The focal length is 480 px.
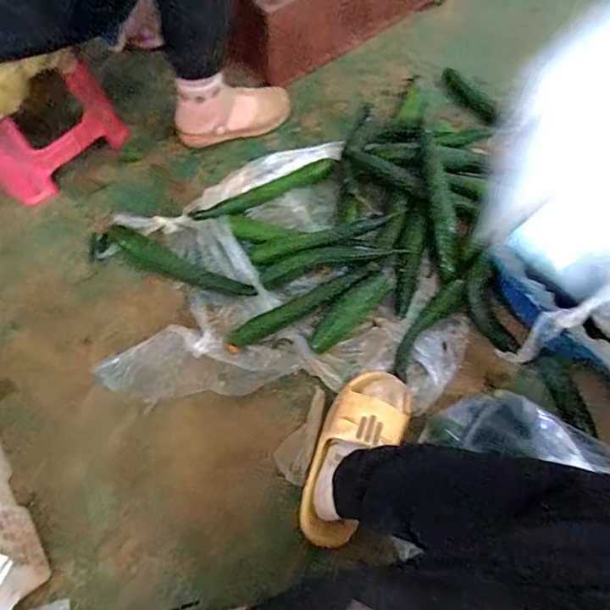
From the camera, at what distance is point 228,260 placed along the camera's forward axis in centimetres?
83.1

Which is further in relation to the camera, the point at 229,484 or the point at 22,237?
the point at 22,237

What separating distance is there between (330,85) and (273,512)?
0.83 metres

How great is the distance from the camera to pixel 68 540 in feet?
2.22

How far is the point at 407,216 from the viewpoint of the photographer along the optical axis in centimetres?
83.7

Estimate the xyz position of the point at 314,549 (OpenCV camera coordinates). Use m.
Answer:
(0.013, 0.320, 0.631)

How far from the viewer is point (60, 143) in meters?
0.88

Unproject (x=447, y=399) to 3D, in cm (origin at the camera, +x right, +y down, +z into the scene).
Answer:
(22.6, 15.0, 76.4)

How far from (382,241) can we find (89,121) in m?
0.57

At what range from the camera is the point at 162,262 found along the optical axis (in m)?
0.84

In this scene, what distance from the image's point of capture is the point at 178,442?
72.2cm

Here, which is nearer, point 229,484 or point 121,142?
point 229,484

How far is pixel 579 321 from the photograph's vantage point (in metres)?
0.60

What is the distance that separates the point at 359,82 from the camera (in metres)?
1.02

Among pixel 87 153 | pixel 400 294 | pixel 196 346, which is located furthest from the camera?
pixel 87 153

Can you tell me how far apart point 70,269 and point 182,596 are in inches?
21.46

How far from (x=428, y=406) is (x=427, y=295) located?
181 millimetres

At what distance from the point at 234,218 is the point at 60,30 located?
1.259 feet

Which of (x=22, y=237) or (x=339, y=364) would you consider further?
(x=22, y=237)

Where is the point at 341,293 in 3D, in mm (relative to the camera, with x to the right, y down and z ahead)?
(59, -18, 774)

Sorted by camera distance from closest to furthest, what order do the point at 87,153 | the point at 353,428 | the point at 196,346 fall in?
the point at 353,428 < the point at 196,346 < the point at 87,153

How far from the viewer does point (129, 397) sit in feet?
2.43

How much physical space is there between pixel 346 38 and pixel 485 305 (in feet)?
2.16
